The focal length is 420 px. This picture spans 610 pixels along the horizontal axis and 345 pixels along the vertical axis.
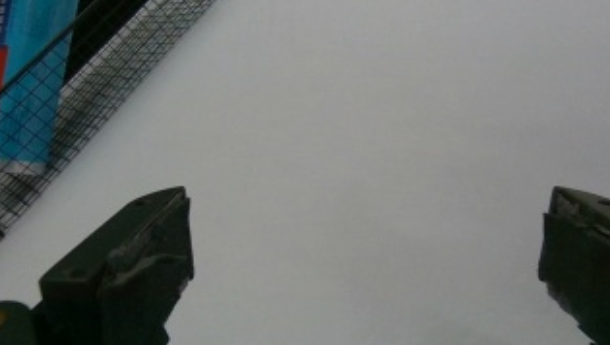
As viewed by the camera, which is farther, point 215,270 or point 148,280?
point 215,270

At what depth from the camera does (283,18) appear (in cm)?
37.2

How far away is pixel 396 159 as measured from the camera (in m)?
0.218

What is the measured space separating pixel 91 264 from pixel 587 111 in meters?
0.200

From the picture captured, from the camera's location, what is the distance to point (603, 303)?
73mm

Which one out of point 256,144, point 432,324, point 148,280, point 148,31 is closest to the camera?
point 148,280

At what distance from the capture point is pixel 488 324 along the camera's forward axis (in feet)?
0.491

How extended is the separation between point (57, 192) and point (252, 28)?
0.224 meters

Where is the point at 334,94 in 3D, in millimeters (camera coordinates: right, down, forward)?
(19, -51, 275)

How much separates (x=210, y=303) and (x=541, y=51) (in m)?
0.217

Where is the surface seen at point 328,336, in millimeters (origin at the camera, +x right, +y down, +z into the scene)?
(10, 70, 178)

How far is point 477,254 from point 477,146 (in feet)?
0.187

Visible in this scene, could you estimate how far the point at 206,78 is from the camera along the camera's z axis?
373 mm

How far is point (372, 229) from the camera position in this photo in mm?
199

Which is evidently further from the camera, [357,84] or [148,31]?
[148,31]

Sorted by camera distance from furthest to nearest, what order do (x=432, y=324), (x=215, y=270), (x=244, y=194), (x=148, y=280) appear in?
(x=244, y=194) → (x=215, y=270) → (x=432, y=324) → (x=148, y=280)

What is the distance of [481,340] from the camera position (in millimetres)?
148

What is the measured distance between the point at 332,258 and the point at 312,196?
0.042 meters

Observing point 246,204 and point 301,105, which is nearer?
point 246,204

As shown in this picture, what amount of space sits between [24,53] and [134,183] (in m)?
0.166

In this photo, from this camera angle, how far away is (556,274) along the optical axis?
8.6 cm

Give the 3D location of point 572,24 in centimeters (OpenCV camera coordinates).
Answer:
(14.0, -7.8, 21.4)

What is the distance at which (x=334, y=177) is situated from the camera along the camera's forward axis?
0.232 meters
